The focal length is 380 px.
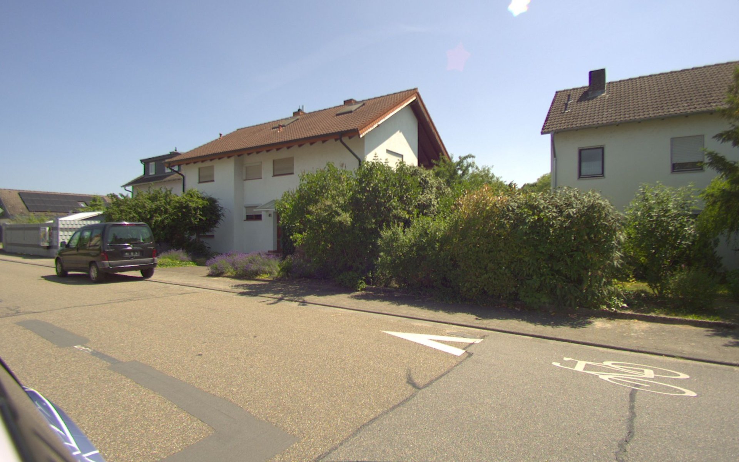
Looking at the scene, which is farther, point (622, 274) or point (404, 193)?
point (404, 193)

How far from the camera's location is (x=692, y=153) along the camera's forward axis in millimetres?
14116

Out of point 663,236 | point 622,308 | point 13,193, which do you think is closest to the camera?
point 622,308

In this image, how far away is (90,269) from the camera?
1163 cm

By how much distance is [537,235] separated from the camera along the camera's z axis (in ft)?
23.7

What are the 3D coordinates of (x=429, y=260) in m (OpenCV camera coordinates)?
(1.45, 0.67, 8.45)

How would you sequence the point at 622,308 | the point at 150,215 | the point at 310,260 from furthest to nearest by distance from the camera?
the point at 150,215 > the point at 310,260 > the point at 622,308

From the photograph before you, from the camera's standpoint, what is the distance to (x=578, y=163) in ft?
52.9

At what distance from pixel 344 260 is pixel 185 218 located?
983cm

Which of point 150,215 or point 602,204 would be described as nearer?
point 602,204

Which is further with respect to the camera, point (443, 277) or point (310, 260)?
point (310, 260)

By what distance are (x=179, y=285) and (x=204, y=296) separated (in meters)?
2.45

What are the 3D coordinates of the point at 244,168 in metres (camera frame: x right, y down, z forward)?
(-6.45, -3.22, 20.72)

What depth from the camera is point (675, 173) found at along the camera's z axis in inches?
562

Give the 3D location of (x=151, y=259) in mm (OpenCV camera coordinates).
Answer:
(-6607, 910, 11924)

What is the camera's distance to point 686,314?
22.8ft

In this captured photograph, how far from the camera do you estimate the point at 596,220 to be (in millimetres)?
6709

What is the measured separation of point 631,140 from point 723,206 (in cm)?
645

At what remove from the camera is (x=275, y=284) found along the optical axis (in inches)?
442

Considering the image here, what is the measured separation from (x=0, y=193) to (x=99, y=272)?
185ft

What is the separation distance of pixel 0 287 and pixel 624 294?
15.8 metres

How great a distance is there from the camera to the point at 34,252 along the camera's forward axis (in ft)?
74.9

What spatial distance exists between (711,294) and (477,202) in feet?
14.8
